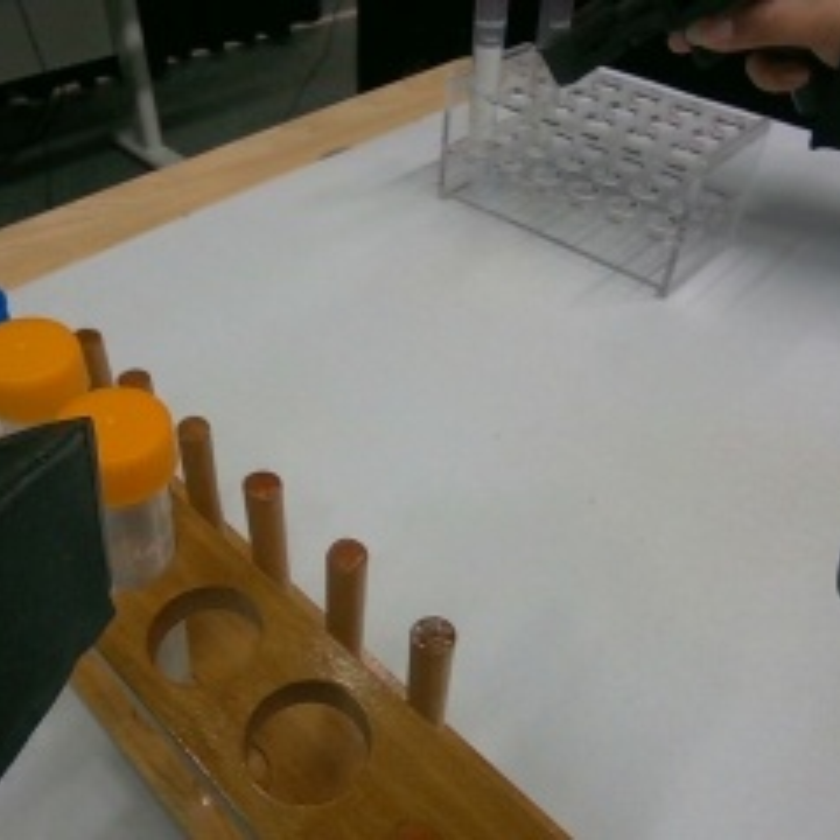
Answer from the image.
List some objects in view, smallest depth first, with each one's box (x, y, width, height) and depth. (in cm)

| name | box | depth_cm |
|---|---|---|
| clear test tube | [60, 385, 118, 203] | 13.5 |
| clear plastic tube rack | [441, 46, 329, 252] | 37.0 |
| clear test tube | [469, 0, 39, 144] | 41.2 |

